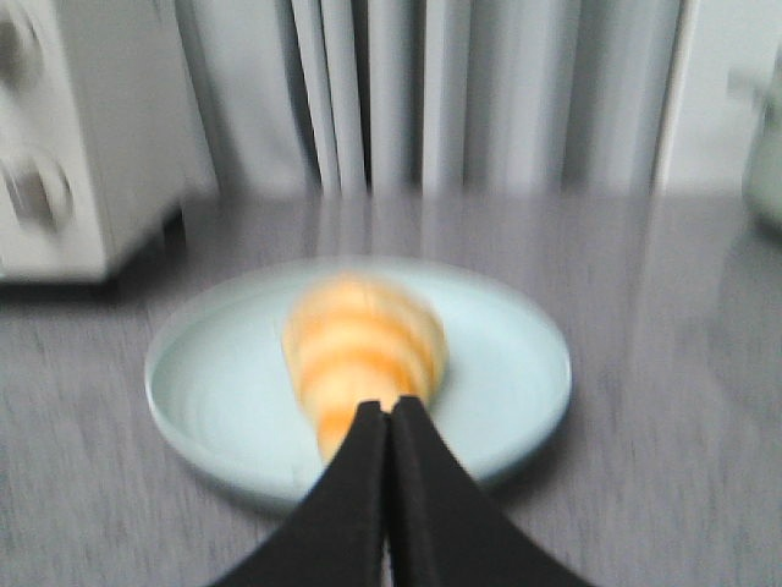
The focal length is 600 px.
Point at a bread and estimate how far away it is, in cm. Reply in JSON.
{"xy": [363, 349], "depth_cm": 26.3}
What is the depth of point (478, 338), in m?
0.342
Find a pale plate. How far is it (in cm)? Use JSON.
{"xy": [513, 349], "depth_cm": 32.5}
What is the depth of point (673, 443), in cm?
26.9
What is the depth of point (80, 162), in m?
0.342
